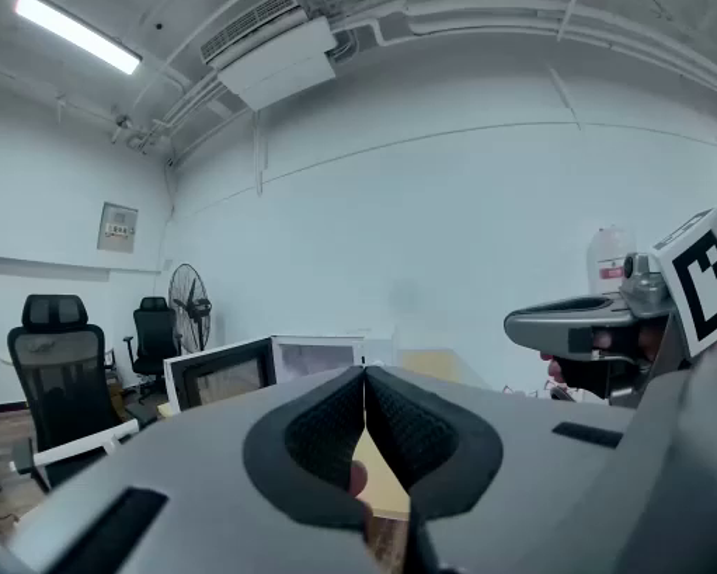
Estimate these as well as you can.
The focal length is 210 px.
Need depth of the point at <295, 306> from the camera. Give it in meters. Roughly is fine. 1.5 m.
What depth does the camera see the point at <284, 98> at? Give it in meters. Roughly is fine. 1.6 m.
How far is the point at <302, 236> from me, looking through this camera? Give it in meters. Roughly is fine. 1.5 m.
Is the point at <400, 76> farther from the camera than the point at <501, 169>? Yes.
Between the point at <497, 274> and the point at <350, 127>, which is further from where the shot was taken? The point at <350, 127>.
